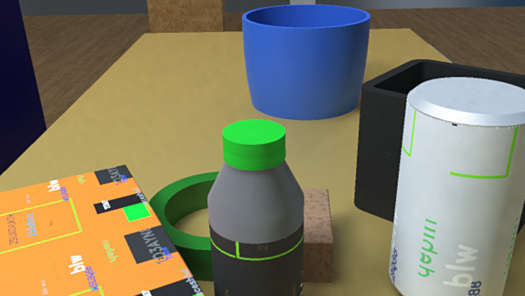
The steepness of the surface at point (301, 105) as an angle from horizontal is 82 deg.
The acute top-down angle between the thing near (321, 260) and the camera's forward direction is 4 deg.
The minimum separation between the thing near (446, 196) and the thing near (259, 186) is 5.9 cm.
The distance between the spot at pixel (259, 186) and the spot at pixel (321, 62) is 31.5 cm.
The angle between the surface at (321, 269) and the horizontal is 90 deg.
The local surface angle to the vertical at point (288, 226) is 0 deg.
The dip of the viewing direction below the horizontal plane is 25 deg.
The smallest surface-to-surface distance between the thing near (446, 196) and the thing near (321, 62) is 23.4 cm.
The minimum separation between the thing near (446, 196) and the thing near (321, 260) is 3.5 cm.
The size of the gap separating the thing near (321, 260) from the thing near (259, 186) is 1.4 cm.
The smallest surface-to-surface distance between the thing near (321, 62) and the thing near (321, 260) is 19.9 cm.
